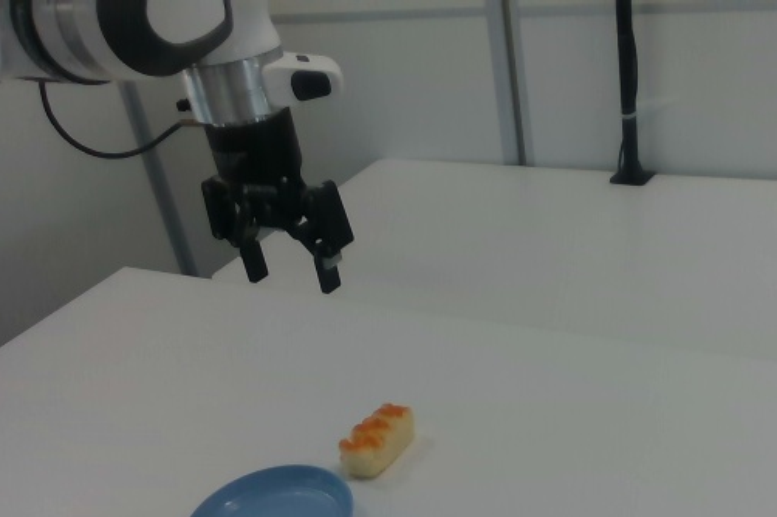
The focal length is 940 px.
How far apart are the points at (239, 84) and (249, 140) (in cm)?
4.8
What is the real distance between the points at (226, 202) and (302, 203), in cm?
8.6
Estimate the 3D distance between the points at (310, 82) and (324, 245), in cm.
13.9
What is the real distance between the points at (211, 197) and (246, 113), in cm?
12.9
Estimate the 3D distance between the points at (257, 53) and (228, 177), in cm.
11.0
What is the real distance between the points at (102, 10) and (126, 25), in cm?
1.7
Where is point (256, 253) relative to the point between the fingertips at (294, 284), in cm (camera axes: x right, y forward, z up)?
-3.9, 0.9, 3.1
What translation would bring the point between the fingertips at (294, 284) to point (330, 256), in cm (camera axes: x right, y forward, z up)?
4.2, -4.8, 2.1
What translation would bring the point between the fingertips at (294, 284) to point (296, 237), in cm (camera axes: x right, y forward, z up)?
1.4, -5.9, 3.6
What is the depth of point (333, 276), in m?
0.863
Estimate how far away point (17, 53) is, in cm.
71.0
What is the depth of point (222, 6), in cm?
71.0
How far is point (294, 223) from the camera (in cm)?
83.9
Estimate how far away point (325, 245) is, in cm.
83.6
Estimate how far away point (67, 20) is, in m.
0.667
